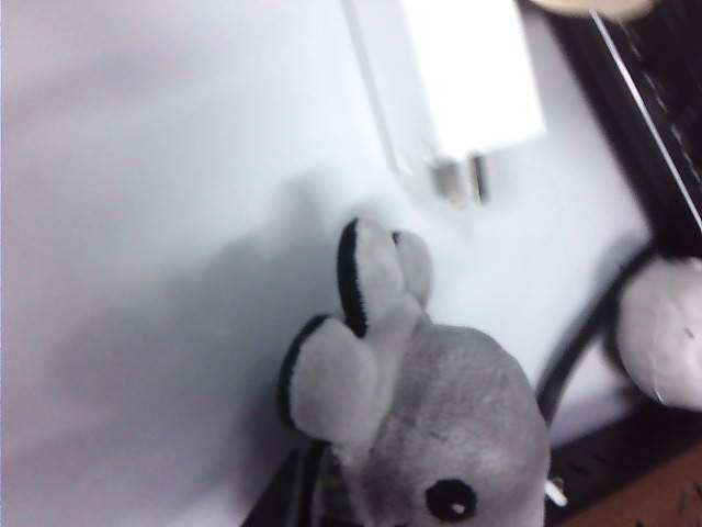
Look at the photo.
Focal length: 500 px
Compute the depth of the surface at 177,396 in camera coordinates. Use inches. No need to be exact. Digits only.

5

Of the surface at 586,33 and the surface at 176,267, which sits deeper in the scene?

surface at 586,33

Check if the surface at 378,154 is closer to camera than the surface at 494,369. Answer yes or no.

no

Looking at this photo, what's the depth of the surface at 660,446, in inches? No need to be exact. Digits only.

8

